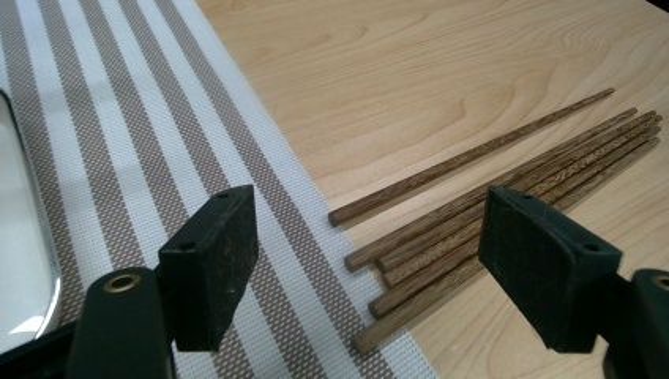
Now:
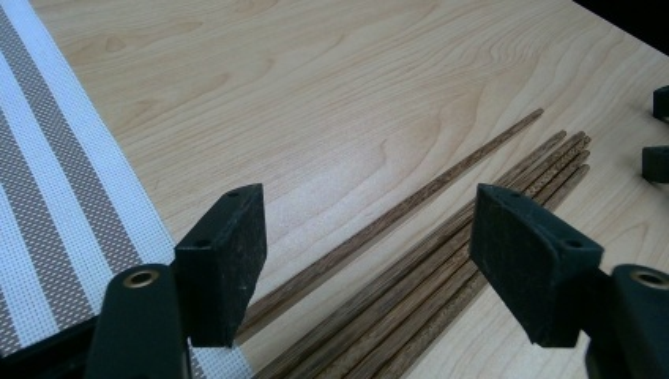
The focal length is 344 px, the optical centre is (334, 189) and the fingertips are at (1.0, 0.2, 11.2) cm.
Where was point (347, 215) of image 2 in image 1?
[431, 151]
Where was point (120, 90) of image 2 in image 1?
[244, 39]
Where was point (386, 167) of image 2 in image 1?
[465, 119]
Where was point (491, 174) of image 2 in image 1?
[561, 136]
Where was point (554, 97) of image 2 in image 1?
[626, 81]
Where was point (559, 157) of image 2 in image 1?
[629, 128]
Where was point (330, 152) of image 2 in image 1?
[416, 102]
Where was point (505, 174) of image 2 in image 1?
[576, 136]
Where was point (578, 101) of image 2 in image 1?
[650, 87]
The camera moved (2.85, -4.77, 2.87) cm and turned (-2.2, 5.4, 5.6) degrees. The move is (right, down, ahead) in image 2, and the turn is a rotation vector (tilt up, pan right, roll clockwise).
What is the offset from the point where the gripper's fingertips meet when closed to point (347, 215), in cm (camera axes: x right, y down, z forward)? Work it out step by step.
Same point in image 1: (431, 151)
Lens distortion: small
With the camera's turn undone = (431, 151) rotated by (2.2, -5.4, -5.6) degrees = (393, 131)
Disparity in y = 131 - 215 = -84 px
Pixels from centre = 131 - 189 = -58 px
Depth = (focal length × move down - pixels from centre × move ahead) / disparity = (344 × (-4.77) - (-58) × 2.87) / (-84) = (-1640.88 - (-166.46)) / (-84) = -1474.42 / (-84) = 17.6 cm
Right of the camera = (x - centre x) × depth / focal length = (347 - 334) × 17.6 / 344 = 0.7 cm
Down from the camera = (y - centre y) × depth / focal length = (215 - 189) × 17.6 / 344 = 1.3 cm
Offset = (right, down, depth) - fingertips = (0.7, 1.3, 17.6) - (1.0, 0.2, 11.2) = (-0.3, 1.1, 6.4) cm
If I closed now, would that point be between the fingertips? no
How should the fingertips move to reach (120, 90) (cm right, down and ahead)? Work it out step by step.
Same point in image 1: (244, 39)
Lens distortion: small
With the camera's turn undone = (244, 39) rotated by (2.2, -5.4, -5.6) degrees = (191, 30)
Disparity in x = 191 - 120 = 71 px
Pixels from centre = 191 - 334 = -143 px
Depth = (focal length × move right - pixels from centre × move ahead) / disparity = (344 × 2.85 - (-143) × 2.87) / 71 = (980.4 - (-410.41)) / 71 = 1390.81 / 71 = 19.6 cm
Right of the camera = (x - centre x) × depth / focal length = (120 - 334) × 19.6 / 344 = -12.2 cm
Down from the camera = (y - centre y) × depth / focal length = (90 - 189) × 19.6 / 344 = -5.6 cm
Offset = (right, down, depth) - fingertips = (-12.2, -5.6, 19.6) - (1.0, 0.2, 11.2) = (-13.2, -5.8, 8.4) cm
If I closed now, would that point be between the fingertips? no
